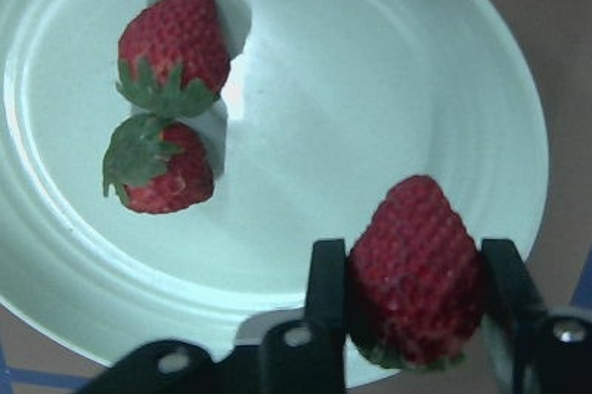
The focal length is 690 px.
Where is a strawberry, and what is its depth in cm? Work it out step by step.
Pixel: (415, 267)
Edge pixels: (416, 176), (416, 368)
Apparent size = 368 - 176 = 192 px
Physical size ~ 3.9 cm
Depth = focal length * physical size / apparent size = 690 * 3.9 / 192 = 14.0 cm
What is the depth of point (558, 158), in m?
0.229
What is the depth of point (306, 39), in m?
0.204
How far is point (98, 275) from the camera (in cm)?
24.9
